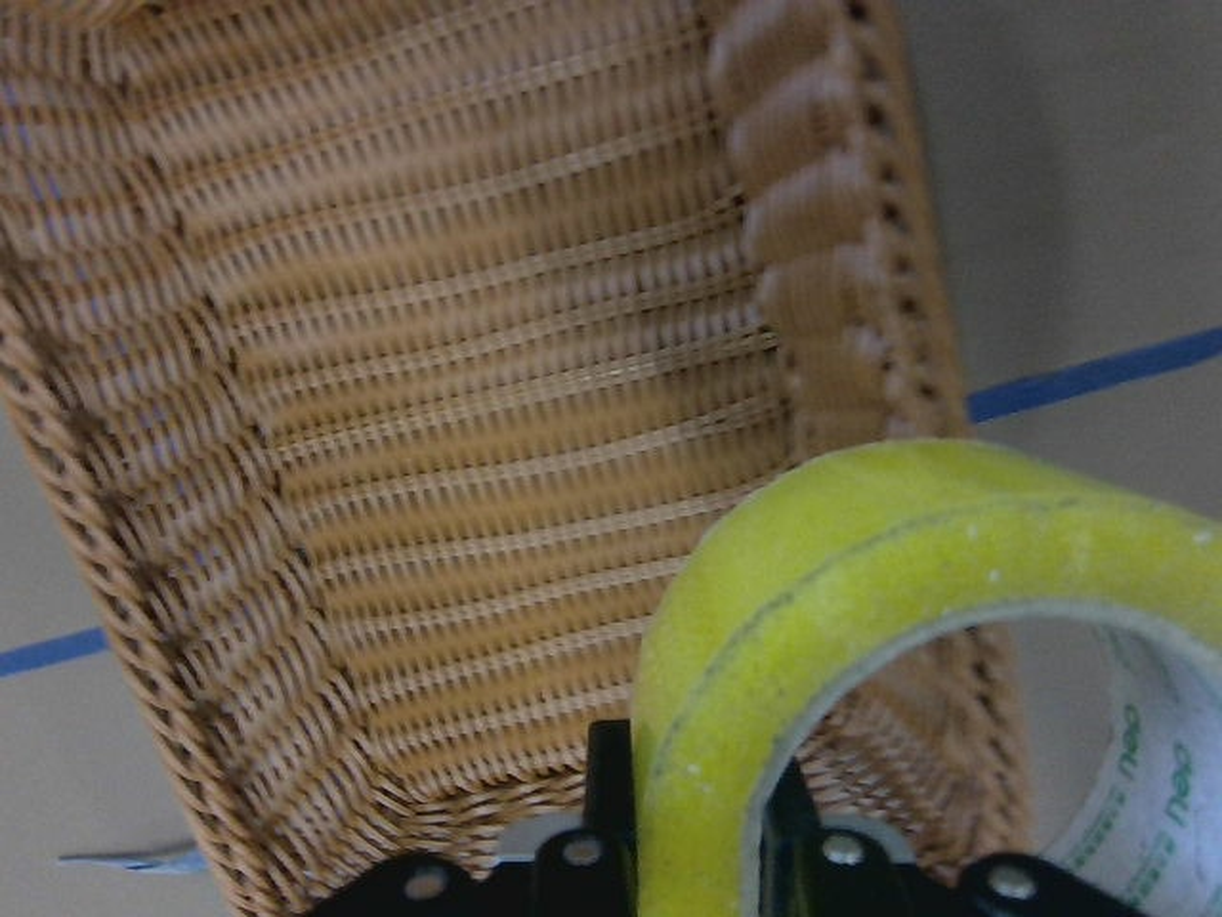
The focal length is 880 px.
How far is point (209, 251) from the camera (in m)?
0.272
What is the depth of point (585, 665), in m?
0.299
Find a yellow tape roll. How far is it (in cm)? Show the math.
Location: (888, 545)
Edge pixels: (634, 762), (1146, 500)
Apparent size = √((1146 - 634)² + (762 - 500)²) = 575 px
Real size ≈ 7.6 cm
Depth = focal length · real size / apparent size = 880 · 7.6 / 575 = 11.6 cm
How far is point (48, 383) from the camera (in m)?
0.233
